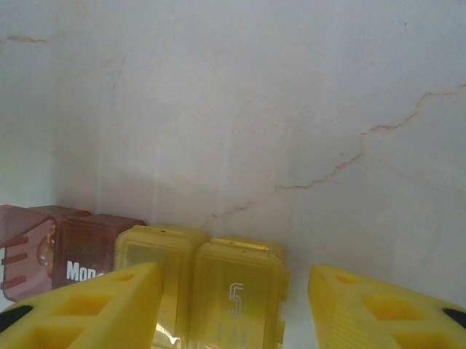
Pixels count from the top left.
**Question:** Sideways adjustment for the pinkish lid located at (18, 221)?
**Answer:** Left: 8.8 centimetres.

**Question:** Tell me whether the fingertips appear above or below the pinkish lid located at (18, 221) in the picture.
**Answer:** Below.

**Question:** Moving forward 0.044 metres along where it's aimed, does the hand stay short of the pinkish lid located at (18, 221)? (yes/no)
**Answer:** No.

